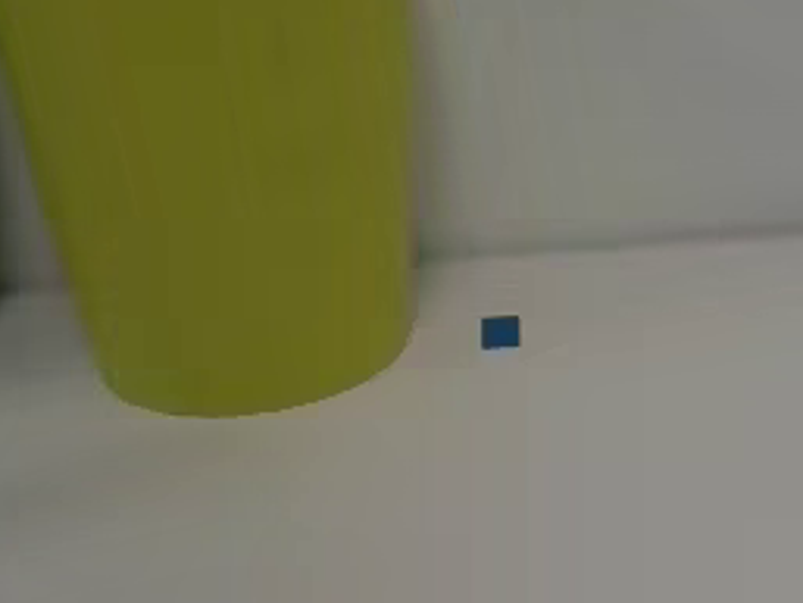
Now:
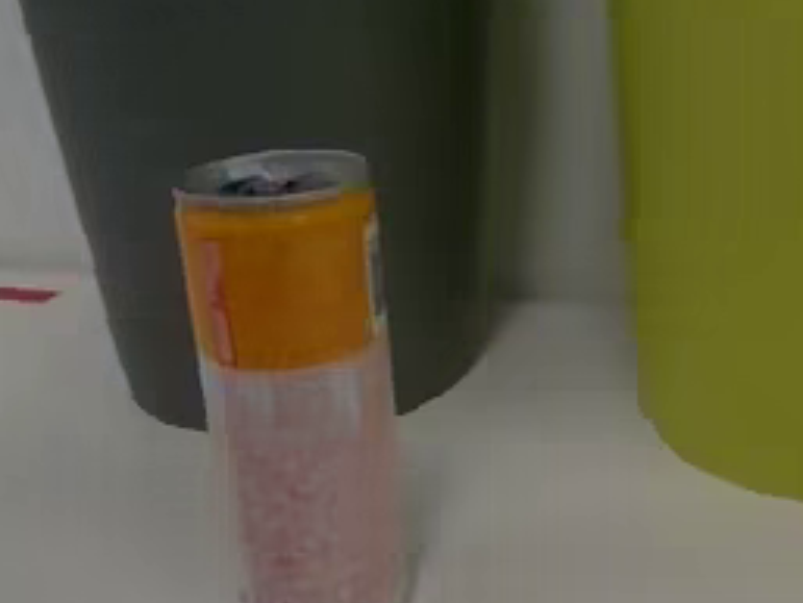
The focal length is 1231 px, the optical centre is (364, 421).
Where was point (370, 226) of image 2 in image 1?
out of view
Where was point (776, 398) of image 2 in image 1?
[170, 347]
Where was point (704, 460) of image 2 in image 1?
[137, 401]
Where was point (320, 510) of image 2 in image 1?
out of view
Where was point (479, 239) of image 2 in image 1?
out of view
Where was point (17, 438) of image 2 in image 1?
out of view
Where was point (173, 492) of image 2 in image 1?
out of view
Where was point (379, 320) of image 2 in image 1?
out of view
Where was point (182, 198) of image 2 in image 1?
out of view
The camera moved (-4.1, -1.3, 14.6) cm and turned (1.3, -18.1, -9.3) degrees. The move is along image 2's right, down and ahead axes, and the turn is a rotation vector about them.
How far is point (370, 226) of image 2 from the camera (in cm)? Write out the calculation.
Match in image 1: out of view, so can't triangulate
Depth ≈ 31.6 cm
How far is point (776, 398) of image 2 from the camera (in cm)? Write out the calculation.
Match in image 1: (170, 347)
Lens distortion: small
Corrected for the turn = (170, 347) rotated by (-1.3, 18.1, 9.3) degrees = (573, 376)
Parallax in x = 573 - 776 = -203 px
Pixels from centre = 573 - 364 = 209 px
Depth = (focal length · move right - pixels from centre · move ahead) / parallax = (1231 · (-4.1) - 209 · 14.6) / (-203) = (-5047.1 - 3051.4) / (-203) = -8098.5 / (-203) = 39.9 cm
